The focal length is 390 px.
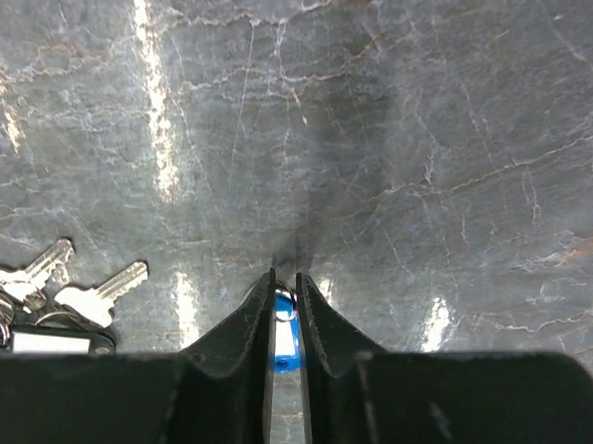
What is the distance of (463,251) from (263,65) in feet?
0.315

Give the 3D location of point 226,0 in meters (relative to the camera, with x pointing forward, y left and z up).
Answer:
(0.104, 0.019, 0.059)

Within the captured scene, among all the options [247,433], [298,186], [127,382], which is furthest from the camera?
[298,186]

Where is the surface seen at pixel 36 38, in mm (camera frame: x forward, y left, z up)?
(110, 74, 52)

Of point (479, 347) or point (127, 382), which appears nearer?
point (127, 382)

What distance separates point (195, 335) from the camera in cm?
17.5

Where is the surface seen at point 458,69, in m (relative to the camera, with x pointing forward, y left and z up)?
(0.111, -0.046, 0.043)

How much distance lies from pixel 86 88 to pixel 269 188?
0.064 meters

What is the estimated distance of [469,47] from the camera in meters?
0.108

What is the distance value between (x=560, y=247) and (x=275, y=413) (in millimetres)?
156

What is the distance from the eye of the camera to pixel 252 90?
116mm

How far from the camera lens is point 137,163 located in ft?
0.428

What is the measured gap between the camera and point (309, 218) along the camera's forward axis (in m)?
0.140

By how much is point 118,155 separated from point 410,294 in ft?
0.394

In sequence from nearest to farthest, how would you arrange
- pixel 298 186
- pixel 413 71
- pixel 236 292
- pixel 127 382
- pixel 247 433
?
pixel 127 382
pixel 247 433
pixel 413 71
pixel 298 186
pixel 236 292

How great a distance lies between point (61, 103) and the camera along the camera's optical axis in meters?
0.120

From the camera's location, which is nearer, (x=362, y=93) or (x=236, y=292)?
(x=362, y=93)

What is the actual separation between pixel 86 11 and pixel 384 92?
86 mm

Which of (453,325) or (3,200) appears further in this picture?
(453,325)

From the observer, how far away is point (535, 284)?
153 millimetres

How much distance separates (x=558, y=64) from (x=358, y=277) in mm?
93

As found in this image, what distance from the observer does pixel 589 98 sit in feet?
0.376

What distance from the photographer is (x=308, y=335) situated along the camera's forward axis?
0.091 m
